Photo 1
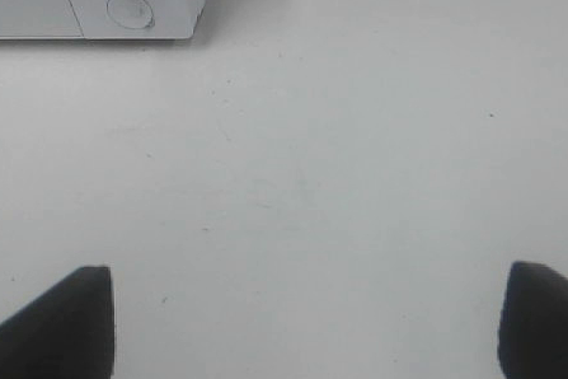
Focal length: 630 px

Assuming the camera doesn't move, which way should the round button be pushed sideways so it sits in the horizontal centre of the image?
right
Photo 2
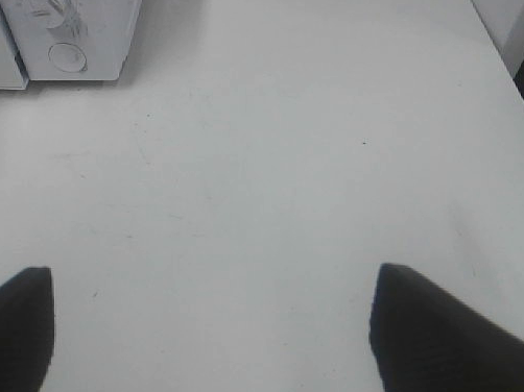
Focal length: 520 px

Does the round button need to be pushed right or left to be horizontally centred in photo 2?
right
